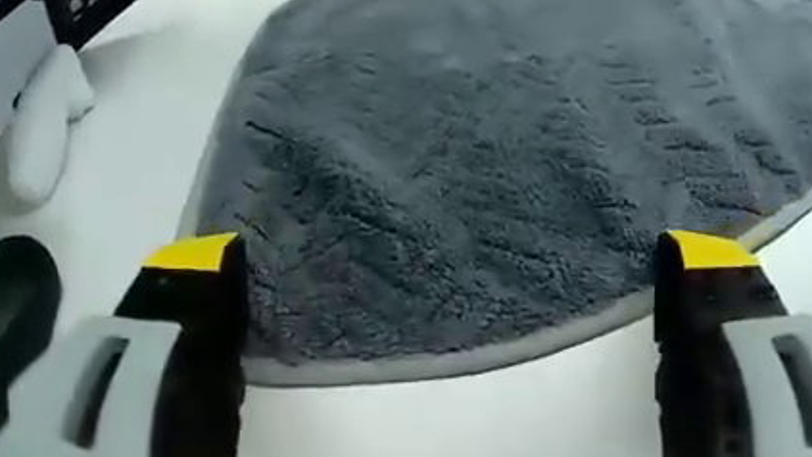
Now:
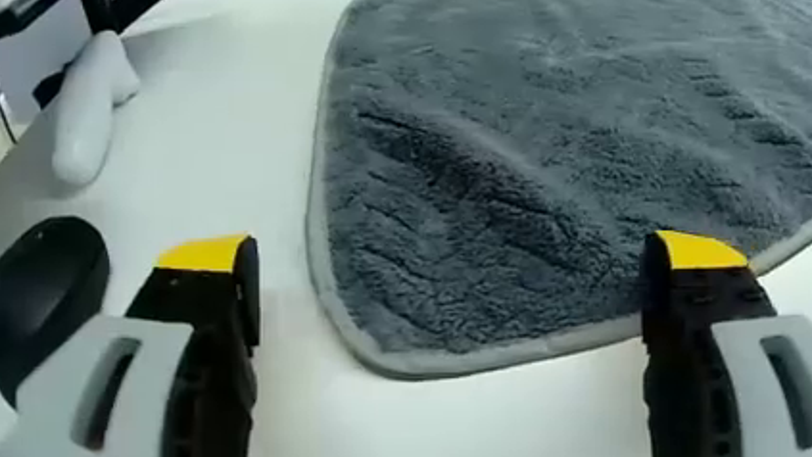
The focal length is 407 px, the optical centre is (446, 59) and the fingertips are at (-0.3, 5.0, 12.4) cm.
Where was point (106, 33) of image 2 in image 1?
[62, 47]
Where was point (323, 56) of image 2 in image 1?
[236, 64]
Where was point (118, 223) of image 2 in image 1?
[68, 242]
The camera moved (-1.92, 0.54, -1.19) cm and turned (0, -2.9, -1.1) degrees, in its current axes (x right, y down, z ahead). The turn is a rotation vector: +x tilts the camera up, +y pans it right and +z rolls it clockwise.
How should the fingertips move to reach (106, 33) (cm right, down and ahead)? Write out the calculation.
In image 1: (62, 47)
Lens distortion: too large to triangulate
Estimated depth ≈ 21.6 cm
Right of the camera ≈ -24.5 cm
Down from the camera ≈ -1.9 cm
From the fingertips = (right, down, depth) − fingertips = (-24.5, -1.9, 21.6) − (-0.3, 5.0, 12.4) = (-24.2, -6.9, 9.2) cm
If I closed now, would that point be between the fingertips? no
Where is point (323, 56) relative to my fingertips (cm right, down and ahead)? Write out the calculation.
In image 1: (236, 64)
Lens distortion: too large to triangulate
Estimated depth ≈ 26.9 cm
Right of the camera ≈ -8.4 cm
Down from the camera ≈ -0.2 cm
From the fingertips = (right, down, depth) − fingertips = (-8.4, -0.2, 26.9) − (-0.3, 5.0, 12.4) = (-8.1, -5.2, 14.5) cm
If I closed now, would that point be between the fingertips? no
